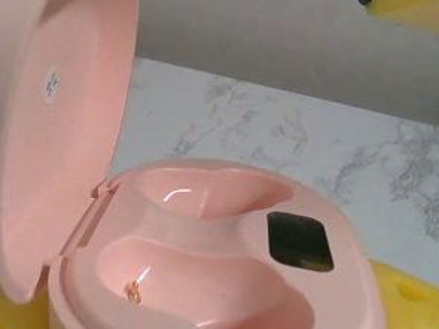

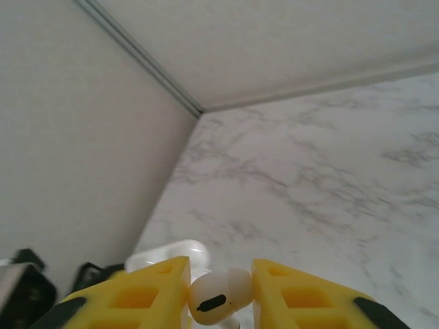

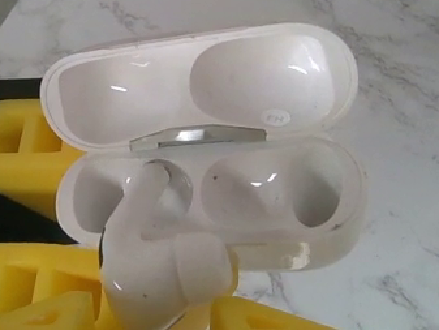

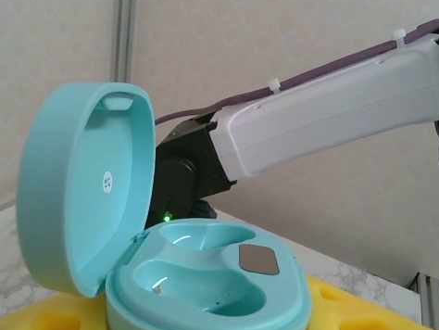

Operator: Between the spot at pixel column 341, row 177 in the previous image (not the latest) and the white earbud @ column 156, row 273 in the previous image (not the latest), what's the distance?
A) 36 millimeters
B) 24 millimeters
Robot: A
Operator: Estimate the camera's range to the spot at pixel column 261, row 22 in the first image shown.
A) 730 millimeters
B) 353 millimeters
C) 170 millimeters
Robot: A
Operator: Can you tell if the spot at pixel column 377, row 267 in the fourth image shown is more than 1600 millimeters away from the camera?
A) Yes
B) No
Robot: B
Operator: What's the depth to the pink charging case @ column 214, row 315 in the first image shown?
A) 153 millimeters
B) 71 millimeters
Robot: B
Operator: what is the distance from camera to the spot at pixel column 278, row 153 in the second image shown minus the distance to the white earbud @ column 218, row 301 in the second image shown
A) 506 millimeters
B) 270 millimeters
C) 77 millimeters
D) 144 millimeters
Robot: A
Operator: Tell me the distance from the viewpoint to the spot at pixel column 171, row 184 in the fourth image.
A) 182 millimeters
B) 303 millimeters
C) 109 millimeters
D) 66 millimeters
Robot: B
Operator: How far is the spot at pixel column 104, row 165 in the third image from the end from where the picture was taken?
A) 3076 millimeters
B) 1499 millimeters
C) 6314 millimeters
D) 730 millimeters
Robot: D
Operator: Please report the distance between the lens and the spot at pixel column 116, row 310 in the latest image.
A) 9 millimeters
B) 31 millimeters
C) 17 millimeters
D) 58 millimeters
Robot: D
